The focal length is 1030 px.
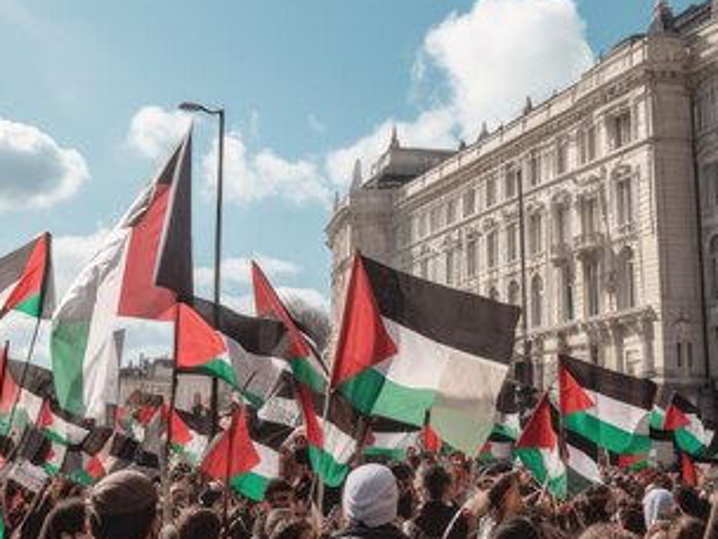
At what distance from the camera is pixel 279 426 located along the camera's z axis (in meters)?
14.2

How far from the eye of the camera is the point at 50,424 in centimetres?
1616

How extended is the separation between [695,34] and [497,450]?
2845 cm

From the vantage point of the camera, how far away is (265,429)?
1352cm

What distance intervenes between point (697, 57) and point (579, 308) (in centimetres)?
1378

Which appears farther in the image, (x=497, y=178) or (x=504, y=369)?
(x=497, y=178)

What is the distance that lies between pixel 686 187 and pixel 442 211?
2450 centimetres

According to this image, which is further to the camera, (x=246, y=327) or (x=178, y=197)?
(x=246, y=327)

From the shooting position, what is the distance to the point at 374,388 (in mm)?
7766

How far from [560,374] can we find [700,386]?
107 feet

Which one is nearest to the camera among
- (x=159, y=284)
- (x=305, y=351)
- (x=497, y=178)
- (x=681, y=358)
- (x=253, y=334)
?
(x=159, y=284)

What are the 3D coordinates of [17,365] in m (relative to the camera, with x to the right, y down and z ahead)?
(-6.08, 1.69, 18.52)

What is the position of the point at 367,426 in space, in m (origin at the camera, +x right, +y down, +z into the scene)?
(0.07, 1.23, 8.13)

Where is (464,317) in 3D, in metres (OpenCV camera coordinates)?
(0.82, 0.37, 7.97)

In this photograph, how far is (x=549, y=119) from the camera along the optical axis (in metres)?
54.0

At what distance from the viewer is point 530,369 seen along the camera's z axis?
5010cm

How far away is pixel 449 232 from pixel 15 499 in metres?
56.5

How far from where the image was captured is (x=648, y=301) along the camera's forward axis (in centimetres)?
4585

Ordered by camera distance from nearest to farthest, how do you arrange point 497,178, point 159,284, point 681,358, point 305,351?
point 159,284 → point 305,351 → point 681,358 → point 497,178

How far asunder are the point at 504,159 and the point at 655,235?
15.6m

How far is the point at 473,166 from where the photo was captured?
63032 mm

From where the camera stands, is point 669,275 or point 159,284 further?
point 669,275

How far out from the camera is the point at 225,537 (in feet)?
21.0
